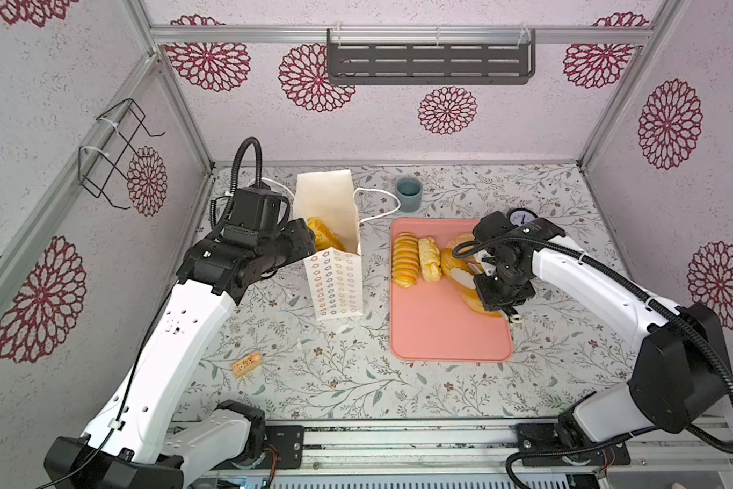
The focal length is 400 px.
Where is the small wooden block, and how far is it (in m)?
(253, 360), 0.846 m
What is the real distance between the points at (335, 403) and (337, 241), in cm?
35.7
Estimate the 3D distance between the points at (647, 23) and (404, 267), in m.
0.819
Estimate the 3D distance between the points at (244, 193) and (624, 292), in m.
0.504
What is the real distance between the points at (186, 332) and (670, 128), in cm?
107.1
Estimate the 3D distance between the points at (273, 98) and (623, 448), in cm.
111.8
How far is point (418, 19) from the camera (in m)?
0.940
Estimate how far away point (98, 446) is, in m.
0.378
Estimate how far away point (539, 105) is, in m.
1.134
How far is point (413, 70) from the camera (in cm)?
95.8
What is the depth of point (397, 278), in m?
0.964
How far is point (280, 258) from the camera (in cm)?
63.2
